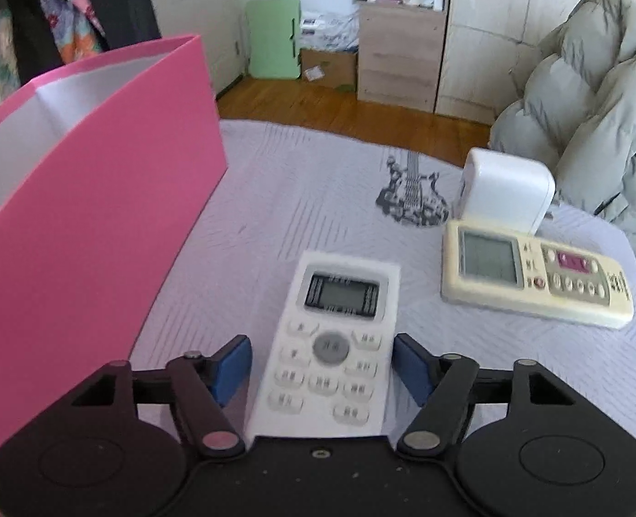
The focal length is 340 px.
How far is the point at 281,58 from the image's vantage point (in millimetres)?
2032

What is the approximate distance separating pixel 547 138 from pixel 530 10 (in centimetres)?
114.8

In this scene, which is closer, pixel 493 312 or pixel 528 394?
pixel 528 394

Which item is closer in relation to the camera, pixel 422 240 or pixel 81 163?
pixel 81 163

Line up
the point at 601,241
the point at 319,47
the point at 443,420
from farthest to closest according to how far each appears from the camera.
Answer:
the point at 319,47, the point at 601,241, the point at 443,420

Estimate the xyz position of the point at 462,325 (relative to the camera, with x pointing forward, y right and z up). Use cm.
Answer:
(17.1, 7.8, -3.6)

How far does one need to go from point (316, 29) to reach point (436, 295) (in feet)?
6.696

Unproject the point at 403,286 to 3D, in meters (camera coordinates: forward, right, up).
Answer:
(0.187, 0.048, -0.016)

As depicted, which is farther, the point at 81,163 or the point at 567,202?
the point at 567,202

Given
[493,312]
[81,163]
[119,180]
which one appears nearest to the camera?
[81,163]

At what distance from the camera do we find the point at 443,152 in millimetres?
1533

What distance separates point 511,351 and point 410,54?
185.3 cm

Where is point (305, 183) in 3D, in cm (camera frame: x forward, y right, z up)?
(24.5, -0.9, 5.5)

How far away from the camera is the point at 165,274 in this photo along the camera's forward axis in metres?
0.194

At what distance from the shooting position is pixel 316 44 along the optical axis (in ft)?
5.814

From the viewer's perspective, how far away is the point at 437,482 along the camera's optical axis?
4.5 cm

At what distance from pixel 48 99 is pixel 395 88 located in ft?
6.139

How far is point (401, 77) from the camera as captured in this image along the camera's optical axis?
5.524 ft

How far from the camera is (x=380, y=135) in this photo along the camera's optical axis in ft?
5.348

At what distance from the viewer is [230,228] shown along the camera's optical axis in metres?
0.219

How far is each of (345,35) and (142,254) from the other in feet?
6.664

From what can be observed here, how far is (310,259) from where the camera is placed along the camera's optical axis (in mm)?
181

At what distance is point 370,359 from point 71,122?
326 millimetres
